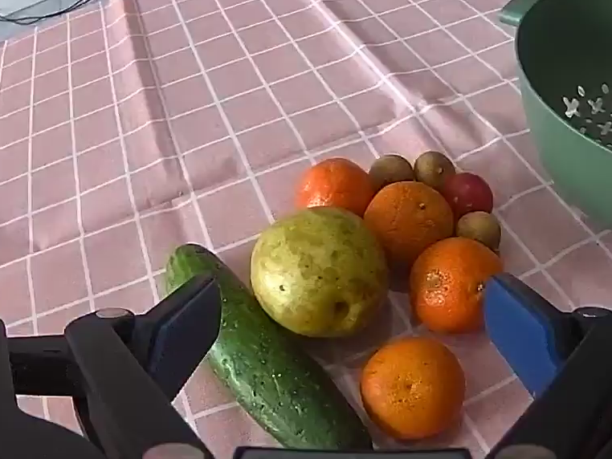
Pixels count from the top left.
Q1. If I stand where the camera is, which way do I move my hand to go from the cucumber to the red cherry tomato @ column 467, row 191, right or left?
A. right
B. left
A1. A. right

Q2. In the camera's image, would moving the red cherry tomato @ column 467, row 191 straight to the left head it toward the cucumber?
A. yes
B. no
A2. A. yes

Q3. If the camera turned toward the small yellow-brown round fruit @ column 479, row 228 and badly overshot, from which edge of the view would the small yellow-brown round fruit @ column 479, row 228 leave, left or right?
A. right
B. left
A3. B. left

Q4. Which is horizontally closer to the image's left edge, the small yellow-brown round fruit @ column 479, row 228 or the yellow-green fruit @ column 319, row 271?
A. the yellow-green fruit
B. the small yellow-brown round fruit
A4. A. the yellow-green fruit

